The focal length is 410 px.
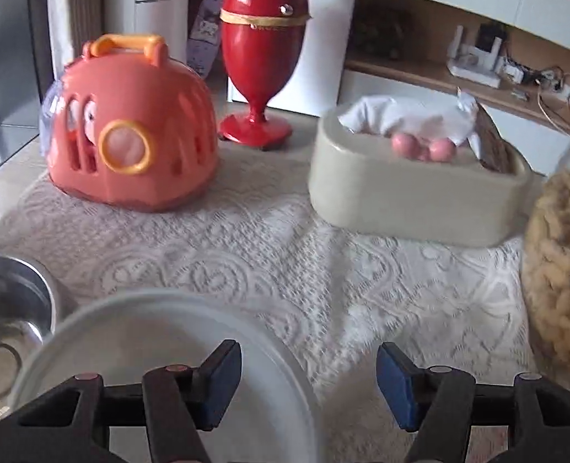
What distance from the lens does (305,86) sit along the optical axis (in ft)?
5.022

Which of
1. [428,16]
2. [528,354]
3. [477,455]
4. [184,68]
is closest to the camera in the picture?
[477,455]

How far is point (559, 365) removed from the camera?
303 mm

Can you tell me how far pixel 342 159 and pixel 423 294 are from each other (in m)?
0.155

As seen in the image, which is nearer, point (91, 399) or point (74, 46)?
point (91, 399)

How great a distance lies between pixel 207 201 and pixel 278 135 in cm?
93.9

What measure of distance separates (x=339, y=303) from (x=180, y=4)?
149.7 centimetres

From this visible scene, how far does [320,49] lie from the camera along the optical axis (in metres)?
1.420

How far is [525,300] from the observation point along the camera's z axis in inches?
13.63

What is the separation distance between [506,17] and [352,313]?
4.532ft

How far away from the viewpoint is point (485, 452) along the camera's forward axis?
0.247m

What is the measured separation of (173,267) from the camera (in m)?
0.383

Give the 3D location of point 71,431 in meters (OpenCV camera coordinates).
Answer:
(-0.040, 0.036, 0.061)

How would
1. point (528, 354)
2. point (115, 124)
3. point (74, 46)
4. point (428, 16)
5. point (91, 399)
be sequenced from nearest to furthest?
point (91, 399), point (528, 354), point (115, 124), point (74, 46), point (428, 16)

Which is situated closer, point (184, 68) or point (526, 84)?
point (184, 68)

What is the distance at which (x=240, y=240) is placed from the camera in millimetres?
424

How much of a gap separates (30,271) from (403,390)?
30.5cm

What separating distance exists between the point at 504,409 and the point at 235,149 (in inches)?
20.39

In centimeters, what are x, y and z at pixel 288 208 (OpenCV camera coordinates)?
(0.3, -2.6, 46.5)

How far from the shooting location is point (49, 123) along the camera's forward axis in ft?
1.276

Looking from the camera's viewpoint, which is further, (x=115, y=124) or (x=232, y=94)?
(x=232, y=94)

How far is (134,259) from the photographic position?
0.387 metres

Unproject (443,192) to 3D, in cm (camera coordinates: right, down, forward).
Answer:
(15.8, -4.0, 39.0)
